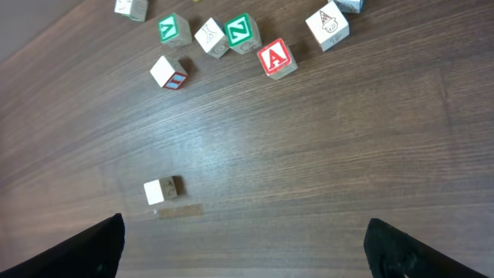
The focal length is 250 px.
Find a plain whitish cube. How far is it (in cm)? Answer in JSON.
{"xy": [326, 22], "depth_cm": 24.0}
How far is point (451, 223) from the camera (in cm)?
23.1
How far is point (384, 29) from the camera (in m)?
0.246
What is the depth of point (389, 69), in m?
0.246
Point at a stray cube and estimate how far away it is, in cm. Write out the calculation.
Pixel: (241, 27)
Edge pixels: (234, 18), (250, 50)
Size in pixels = sqrt((250 - 234)^2 + (50 - 18)^2) = 36 px
Physical size ≈ 3.9 cm
Distance = focal length * physical size / size in pixels = 250 * 3.9 / 36 = 27.1 cm
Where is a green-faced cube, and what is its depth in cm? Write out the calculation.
Pixel: (174, 28)
Edge pixels: (159, 34), (189, 26)
Size in pixels = sqrt((189 - 159)^2 + (34 - 26)^2) = 31 px
Physical size ≈ 4.0 cm
Distance = focal length * physical size / size in pixels = 250 * 4.0 / 31 = 32.3 cm
